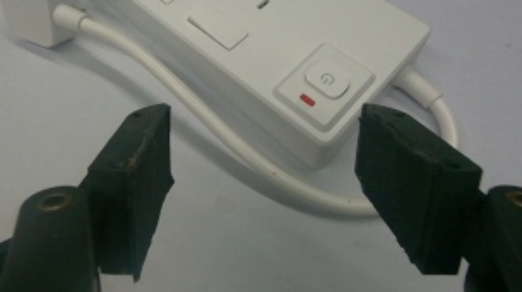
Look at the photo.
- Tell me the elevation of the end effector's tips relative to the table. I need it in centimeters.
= 5.9
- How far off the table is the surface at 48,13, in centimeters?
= 2.7
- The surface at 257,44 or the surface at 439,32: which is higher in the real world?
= surface at 257,44
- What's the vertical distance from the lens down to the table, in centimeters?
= 16.0
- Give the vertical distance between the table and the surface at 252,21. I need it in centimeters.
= 2.6
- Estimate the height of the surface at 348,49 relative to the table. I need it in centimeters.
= 2.5
